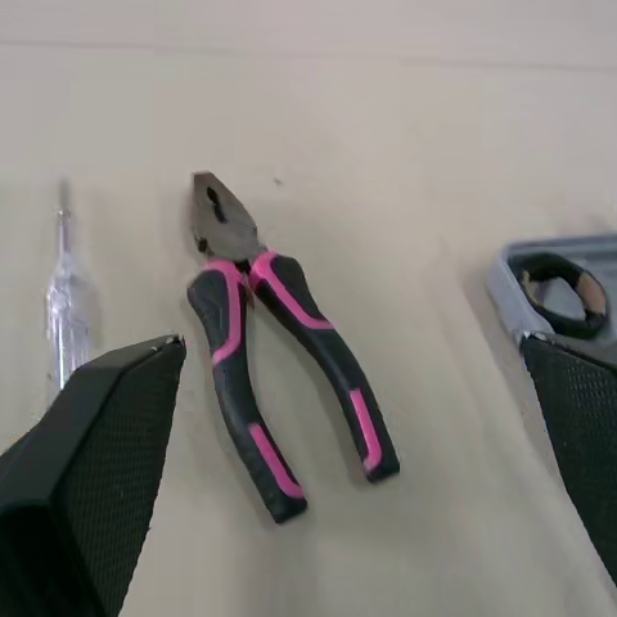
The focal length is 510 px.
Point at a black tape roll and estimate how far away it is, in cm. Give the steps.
Pixel: (539, 269)
Opposite edges: (530, 256), (599, 330)
Size in pixels = √((599 - 530)² + (330 - 256)²) = 101 px
True size ≈ 4.7 cm
Distance = focal length · true size / size in pixels = 510 · 4.7 / 101 = 23.7 cm
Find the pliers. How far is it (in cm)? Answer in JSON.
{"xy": [224, 230], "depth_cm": 24.0}
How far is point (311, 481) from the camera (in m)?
0.187
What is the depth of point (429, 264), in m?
0.259
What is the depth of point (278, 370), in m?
0.211
